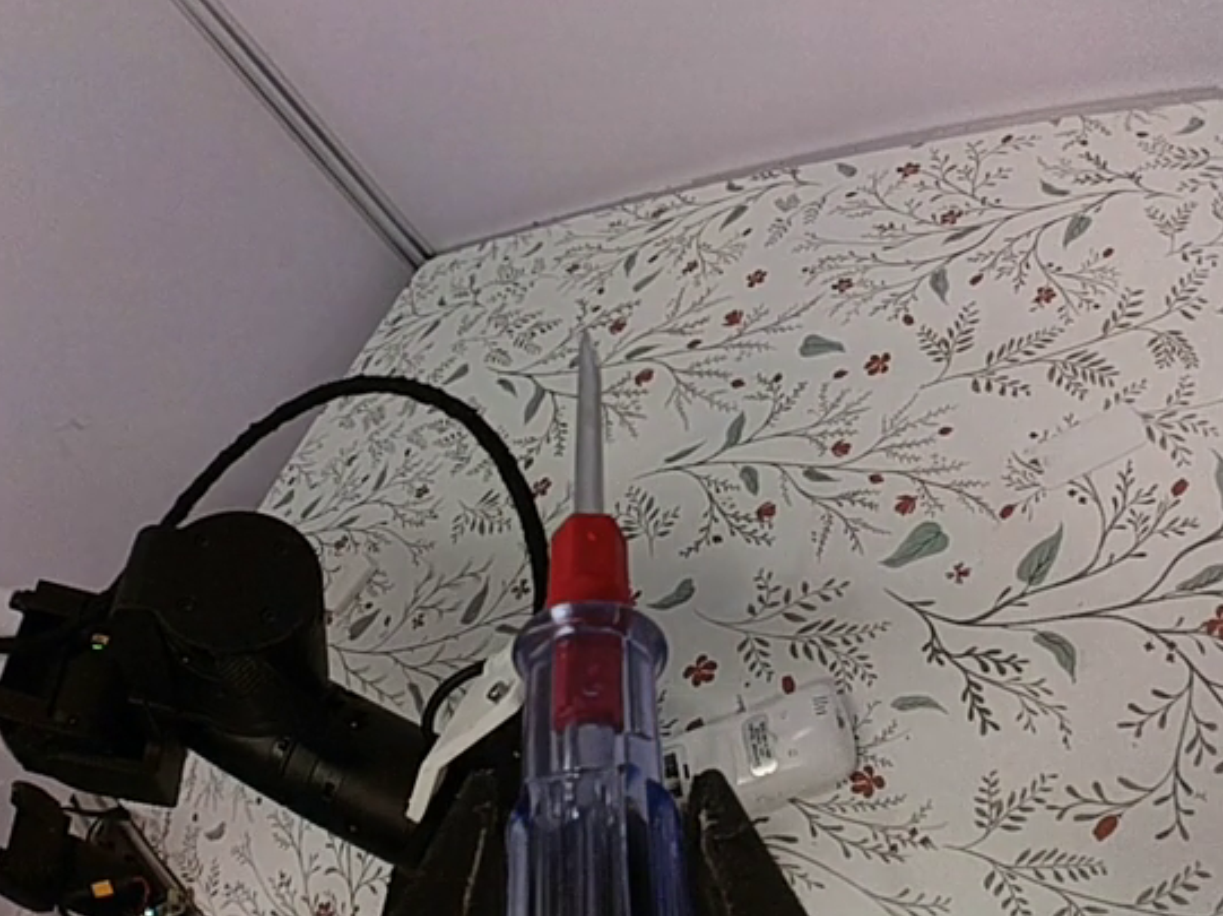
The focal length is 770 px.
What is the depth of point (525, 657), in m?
0.115
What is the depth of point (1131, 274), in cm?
35.1
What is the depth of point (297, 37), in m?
0.747
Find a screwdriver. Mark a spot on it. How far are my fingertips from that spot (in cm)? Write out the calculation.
Where the fingertips would meet: at (596, 805), depth: about 9.3 cm
Screwdriver: at (595, 833), depth: about 7.7 cm
Ahead = object depth - fingertip depth = 7.7 - 9.3 = -1.6 cm
Right of the fingertips: about 0.0 cm
Down from the fingertips: about -0.6 cm
Total distance = sqrt(ahead^2 + right^2 + down^2) = sqrt((-1.6)^2 + 0.0^2 + (-0.6)^2) = 1.7 cm
